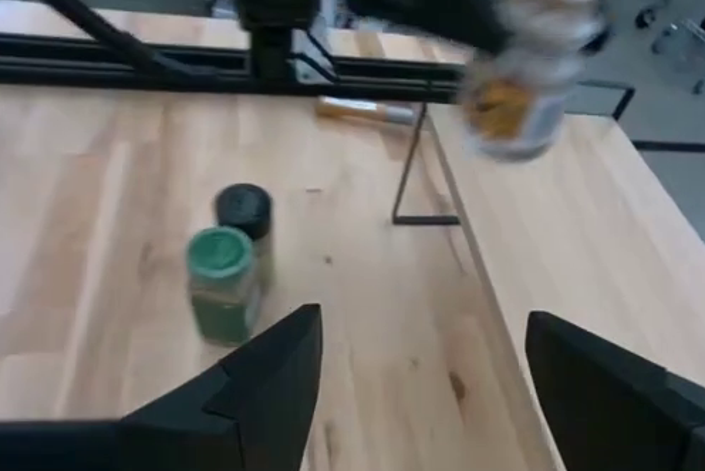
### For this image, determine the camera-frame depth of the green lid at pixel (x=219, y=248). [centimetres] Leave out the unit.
32

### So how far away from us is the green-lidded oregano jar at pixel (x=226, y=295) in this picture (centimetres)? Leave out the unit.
32

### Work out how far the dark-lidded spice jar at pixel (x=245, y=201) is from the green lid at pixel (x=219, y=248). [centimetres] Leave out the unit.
5

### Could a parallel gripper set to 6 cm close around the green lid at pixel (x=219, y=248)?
Yep

